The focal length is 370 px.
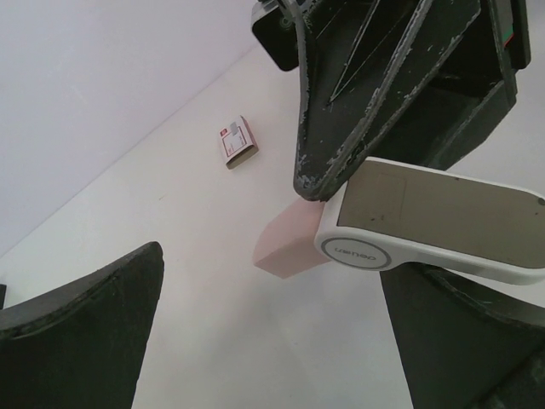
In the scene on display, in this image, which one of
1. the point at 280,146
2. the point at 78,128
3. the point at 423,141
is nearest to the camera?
the point at 423,141

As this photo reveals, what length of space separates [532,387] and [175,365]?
0.279m

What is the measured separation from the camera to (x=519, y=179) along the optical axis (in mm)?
239

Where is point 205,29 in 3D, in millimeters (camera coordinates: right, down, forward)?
(-98, -255, 536)

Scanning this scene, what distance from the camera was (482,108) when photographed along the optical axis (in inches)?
5.20

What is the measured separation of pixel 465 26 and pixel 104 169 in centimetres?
58.1

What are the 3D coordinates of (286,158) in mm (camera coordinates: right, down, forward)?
(14, -47, 375)

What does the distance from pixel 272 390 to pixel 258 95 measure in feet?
1.177

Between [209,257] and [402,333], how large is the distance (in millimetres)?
248

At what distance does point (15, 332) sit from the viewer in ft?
0.213

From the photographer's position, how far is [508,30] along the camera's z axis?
0.405 feet

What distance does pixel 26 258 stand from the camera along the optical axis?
0.547 meters

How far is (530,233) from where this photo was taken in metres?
0.093

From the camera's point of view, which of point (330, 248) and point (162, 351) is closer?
point (330, 248)

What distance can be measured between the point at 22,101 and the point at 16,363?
1.782 ft

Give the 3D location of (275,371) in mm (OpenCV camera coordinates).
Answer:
(2, 113, 247)

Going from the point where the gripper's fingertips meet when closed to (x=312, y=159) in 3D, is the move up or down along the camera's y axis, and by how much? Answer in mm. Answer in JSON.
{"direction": "up", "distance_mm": 33}

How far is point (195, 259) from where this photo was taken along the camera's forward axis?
0.356 metres

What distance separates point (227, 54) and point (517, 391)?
581 mm

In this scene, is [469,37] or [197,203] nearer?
[469,37]

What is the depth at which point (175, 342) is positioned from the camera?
1.008 ft

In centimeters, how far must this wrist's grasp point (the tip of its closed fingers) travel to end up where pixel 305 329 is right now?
12.8

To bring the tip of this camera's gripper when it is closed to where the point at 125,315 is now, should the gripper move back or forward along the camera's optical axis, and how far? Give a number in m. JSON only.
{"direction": "back", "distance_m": 0.038}

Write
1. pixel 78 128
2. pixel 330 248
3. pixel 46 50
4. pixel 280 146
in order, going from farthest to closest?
pixel 78 128
pixel 46 50
pixel 280 146
pixel 330 248

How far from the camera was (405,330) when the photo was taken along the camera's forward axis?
119 mm

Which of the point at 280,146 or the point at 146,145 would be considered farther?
the point at 146,145

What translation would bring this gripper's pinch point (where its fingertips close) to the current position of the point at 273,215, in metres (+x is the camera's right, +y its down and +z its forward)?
(0.002, -0.009, 0.187)
